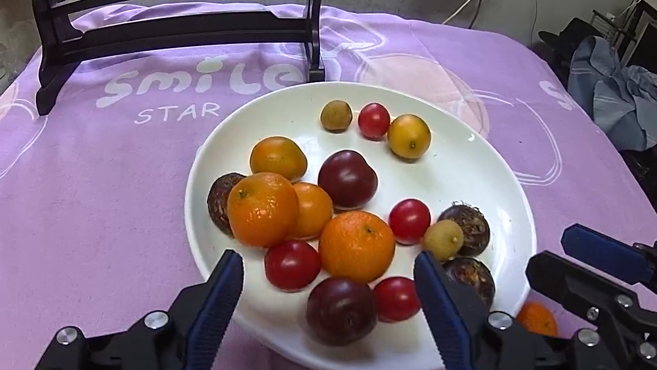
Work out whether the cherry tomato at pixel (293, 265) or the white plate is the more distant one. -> the white plate
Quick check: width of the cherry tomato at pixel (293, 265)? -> 3.2 centimetres
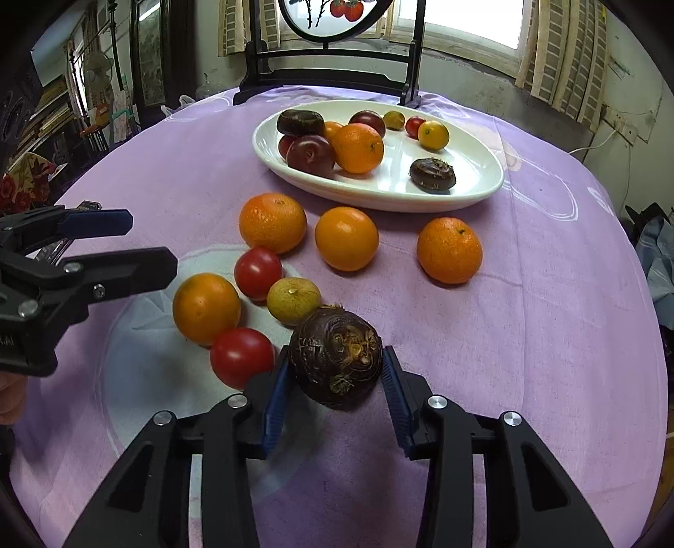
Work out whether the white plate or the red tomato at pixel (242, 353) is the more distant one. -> the white plate
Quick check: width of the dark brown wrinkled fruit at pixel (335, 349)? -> 4.3 centimetres
